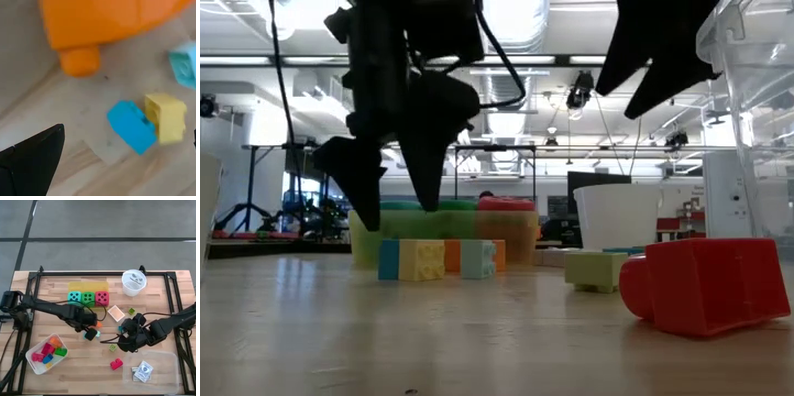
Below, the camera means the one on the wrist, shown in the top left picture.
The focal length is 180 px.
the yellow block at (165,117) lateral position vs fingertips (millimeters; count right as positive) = +29
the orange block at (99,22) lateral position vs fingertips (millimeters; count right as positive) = -17
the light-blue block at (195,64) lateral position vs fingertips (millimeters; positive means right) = +47
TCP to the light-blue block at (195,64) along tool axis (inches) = 1.0
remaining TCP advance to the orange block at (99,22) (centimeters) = 1.4
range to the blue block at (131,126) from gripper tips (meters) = 0.017
